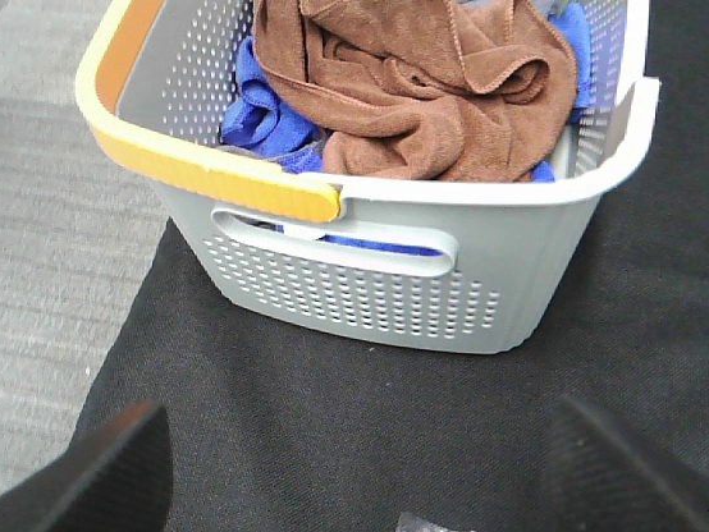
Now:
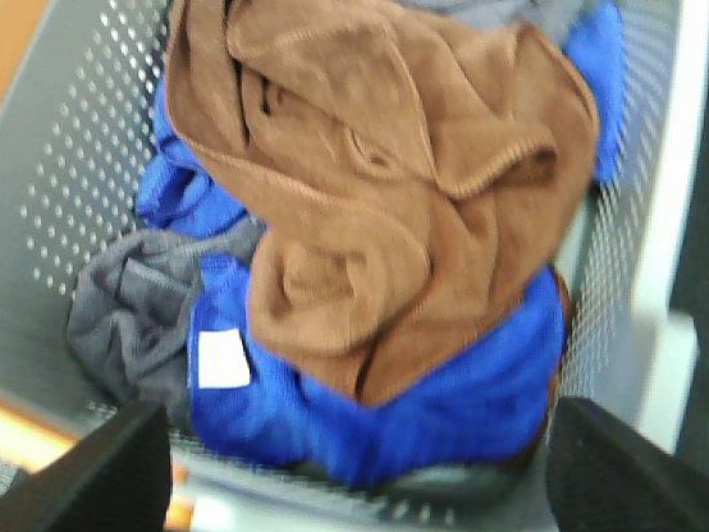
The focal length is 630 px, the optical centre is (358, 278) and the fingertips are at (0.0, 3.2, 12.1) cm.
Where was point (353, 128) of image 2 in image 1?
[399, 55]
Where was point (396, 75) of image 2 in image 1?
[434, 7]
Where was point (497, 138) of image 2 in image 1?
[506, 57]
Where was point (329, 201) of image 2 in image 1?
[381, 108]
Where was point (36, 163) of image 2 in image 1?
[166, 76]
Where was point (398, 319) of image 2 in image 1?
[442, 174]
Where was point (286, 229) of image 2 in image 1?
[348, 129]
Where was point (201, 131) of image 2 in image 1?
[276, 73]
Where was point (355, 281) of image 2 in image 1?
[406, 153]
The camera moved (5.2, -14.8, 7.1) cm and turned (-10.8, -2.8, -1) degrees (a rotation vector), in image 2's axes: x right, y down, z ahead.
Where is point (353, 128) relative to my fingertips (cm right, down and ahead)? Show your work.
Match in image 1: (399, 55)
Lens distortion: small
Corrected for the turn = (399, 55) rotated by (10.8, 2.8, 1) degrees = (441, -90)
Parallax in y = -90 - 128 = -218 px
Pixels from centre = -90 - 278 = -368 px
Depth = (focal length · move down - pixels from centre · move ahead) / parallax = (630 · (-14.8) - (-368) · 7.1) / (-218) = (-9324 - (-2612.8)) / (-218) = -6711.2 / (-218) = 30.8 cm
Right of the camera = (x - centre x) · depth / focal length = (353 - 358) · 30.8 / 630 = -0.2 cm
Down from the camera = (y - centre y) · depth / focal length = (128 - 278) · 30.8 / 630 = -7.3 cm
From the fingertips = (right, down, depth) - fingertips = (-0.2, -7.3, 30.8) - (0.0, 3.2, 12.1) = (-0.2, -10.5, 18.7) cm
If I closed now, would that point be between the fingertips? no
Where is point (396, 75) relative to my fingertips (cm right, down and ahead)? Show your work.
Match in image 1: (434, 7)
Lens distortion: small
Corrected for the turn = (434, 7) rotated by (10.8, 2.8, 1) degrees = (482, -149)
Parallax in y = -149 - 75 = -224 px
Pixels from centre = -149 - 278 = -427 px
Depth = (focal length · move down - pixels from centre · move ahead) / parallax = (630 · (-14.8) - (-427) · 7.1) / (-224) = (-9324 - (-3031.7)) / (-224) = -6292.3 / (-224) = 28.1 cm
Right of the camera = (x - centre x) · depth / focal length = (396 - 358) · 28.1 / 630 = 1.7 cm
Down from the camera = (y - centre y) · depth / focal length = (75 - 278) · 28.1 / 630 = -9.1 cm
From the fingertips = (right, down, depth) - fingertips = (1.7, -9.1, 28.1) - (0.0, 3.2, 12.1) = (1.7, -12.3, 16.0) cm
If I closed now, would that point be between the fingertips? no
